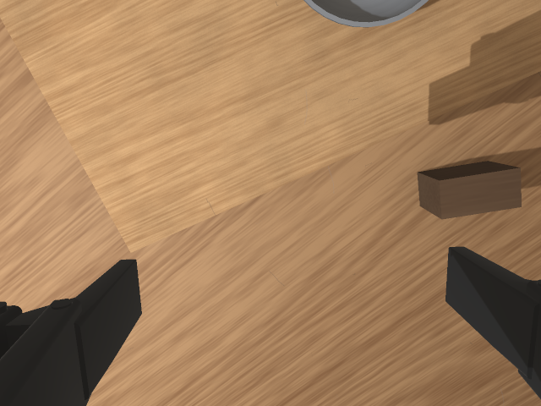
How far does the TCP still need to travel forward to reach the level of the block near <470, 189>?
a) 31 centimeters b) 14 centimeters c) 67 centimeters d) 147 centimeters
b)
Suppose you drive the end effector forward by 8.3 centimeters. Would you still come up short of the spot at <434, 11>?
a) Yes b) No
a)
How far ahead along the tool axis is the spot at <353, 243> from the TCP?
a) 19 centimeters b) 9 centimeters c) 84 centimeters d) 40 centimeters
a)
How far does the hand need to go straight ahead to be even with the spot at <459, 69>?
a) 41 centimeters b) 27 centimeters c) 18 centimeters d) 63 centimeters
c)
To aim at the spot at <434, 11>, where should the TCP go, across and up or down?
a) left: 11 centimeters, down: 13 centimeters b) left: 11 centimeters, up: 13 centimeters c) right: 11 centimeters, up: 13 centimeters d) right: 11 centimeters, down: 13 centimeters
c)
